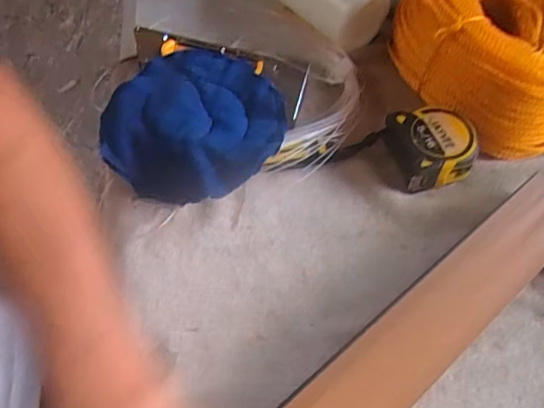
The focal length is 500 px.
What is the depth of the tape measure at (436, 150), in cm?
42.2
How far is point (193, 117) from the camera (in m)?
0.413
